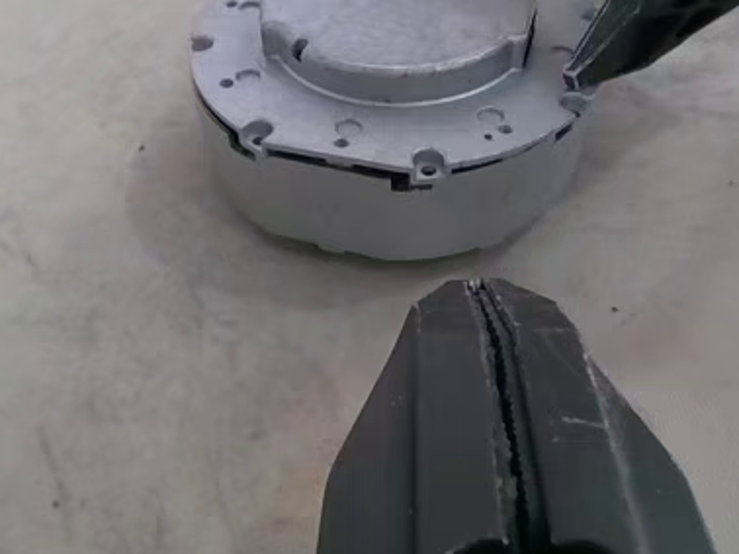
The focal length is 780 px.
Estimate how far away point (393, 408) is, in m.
0.072
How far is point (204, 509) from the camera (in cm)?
12.1
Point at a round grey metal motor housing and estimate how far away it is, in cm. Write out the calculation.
Position in the image: (391, 112)
Opposite edges: (200, 99), (585, 99)
Span in pixels = 585 - 200 = 385 px
Actual span ≈ 7.6 cm
Depth = focal length * actual span / span in pixels = 780 * 7.6 / 385 = 15.4 cm
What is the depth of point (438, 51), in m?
0.151
